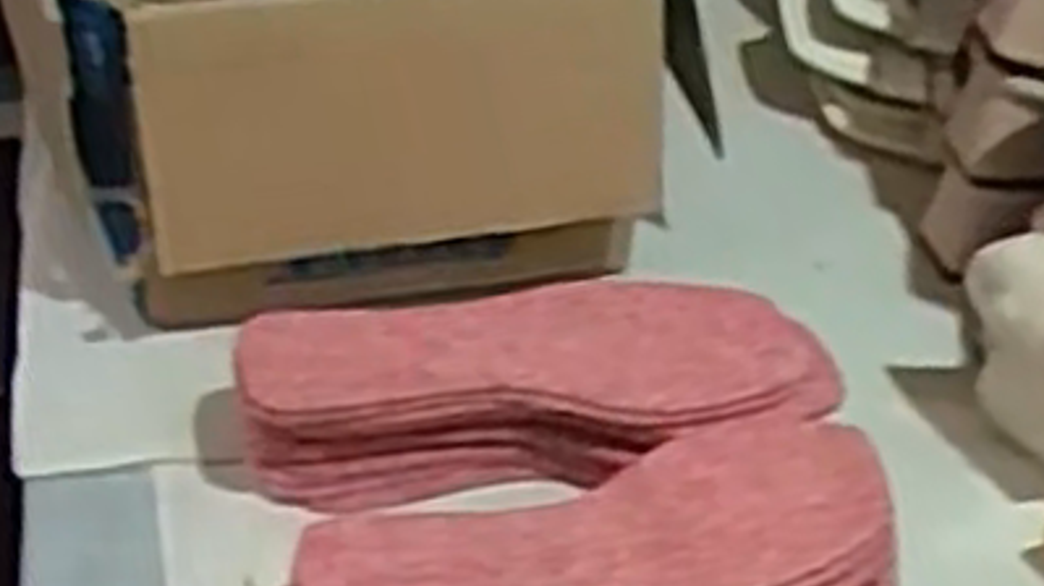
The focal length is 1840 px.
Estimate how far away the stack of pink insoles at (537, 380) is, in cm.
82.3
